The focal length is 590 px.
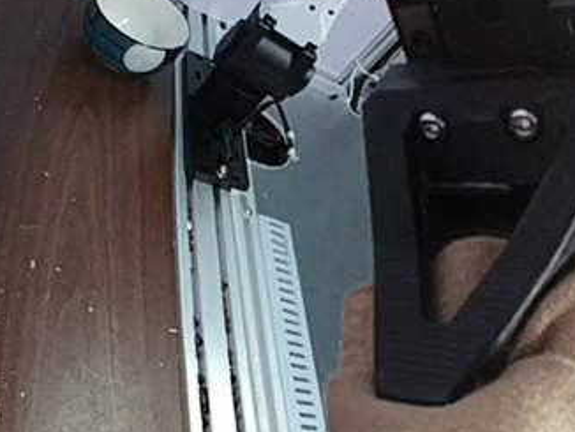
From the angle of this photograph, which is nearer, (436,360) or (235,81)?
(436,360)

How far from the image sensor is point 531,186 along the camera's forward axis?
123 mm

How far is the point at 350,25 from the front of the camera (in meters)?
0.811

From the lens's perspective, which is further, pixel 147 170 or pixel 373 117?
pixel 147 170

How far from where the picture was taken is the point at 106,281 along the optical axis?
0.443 m

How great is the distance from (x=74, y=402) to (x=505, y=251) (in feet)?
1.127

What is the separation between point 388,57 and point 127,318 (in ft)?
1.918

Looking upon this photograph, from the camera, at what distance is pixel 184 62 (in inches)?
26.50

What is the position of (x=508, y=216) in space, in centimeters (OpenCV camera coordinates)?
(4.9, 0.0, 12.5)

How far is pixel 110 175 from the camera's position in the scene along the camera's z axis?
0.509 metres

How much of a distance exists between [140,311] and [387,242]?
361 millimetres

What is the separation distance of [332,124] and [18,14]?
0.426 metres

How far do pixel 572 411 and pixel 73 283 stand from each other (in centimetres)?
40.0

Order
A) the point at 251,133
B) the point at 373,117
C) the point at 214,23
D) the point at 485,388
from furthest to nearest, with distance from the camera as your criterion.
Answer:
the point at 214,23, the point at 251,133, the point at 373,117, the point at 485,388

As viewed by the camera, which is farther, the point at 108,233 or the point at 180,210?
the point at 180,210

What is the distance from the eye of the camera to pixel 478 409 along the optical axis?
8.3 centimetres

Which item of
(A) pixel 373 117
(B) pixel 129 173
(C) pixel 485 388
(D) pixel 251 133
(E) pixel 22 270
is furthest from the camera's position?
(D) pixel 251 133

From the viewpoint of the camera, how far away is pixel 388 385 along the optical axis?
0.095 metres

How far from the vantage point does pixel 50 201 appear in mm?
453

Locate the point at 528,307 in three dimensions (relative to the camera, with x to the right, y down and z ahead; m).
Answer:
(0.041, 0.015, 0.095)

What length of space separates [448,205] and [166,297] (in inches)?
14.48

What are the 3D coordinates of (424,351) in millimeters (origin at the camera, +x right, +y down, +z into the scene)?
(23, 23, 97)

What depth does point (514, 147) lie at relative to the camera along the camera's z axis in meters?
0.120
